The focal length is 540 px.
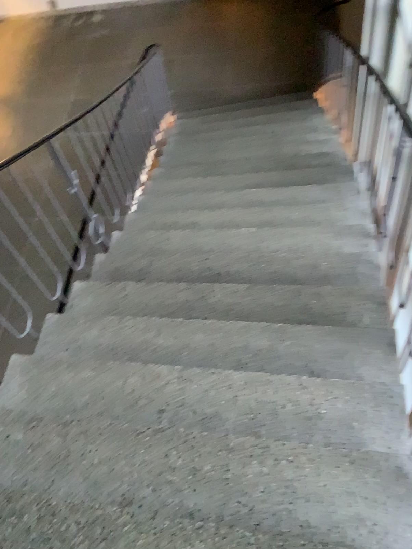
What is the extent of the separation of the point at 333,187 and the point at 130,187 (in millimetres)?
1433

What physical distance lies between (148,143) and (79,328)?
7.52 ft

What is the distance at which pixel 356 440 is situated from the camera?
73.5 inches

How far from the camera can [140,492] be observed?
174 centimetres

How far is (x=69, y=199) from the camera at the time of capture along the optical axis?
283cm

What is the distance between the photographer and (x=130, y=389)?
2166 mm

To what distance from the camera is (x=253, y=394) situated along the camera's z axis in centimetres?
210

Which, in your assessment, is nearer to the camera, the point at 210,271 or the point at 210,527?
the point at 210,527

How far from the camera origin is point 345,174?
13.4 feet

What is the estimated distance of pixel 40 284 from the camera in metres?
2.53

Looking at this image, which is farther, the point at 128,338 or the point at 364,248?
the point at 364,248

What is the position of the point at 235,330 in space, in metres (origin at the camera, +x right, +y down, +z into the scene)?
(0.13, 0.25, 2.46)

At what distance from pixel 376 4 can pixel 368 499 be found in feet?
13.9

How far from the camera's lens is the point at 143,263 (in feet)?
10.2

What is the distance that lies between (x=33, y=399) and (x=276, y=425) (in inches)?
37.7

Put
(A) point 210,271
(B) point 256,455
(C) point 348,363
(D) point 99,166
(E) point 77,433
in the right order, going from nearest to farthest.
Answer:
(B) point 256,455 < (E) point 77,433 < (C) point 348,363 < (A) point 210,271 < (D) point 99,166

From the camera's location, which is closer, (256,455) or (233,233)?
(256,455)

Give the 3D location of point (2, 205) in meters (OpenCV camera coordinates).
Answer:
(-0.83, -0.28, 2.19)

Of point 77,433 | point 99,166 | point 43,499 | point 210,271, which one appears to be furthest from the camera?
point 99,166

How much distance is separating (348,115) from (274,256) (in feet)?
7.83

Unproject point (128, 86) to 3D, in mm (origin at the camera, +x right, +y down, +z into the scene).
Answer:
(-576, -1384, 4014)

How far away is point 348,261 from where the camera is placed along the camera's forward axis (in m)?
2.94

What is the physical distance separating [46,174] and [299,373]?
4.90 feet
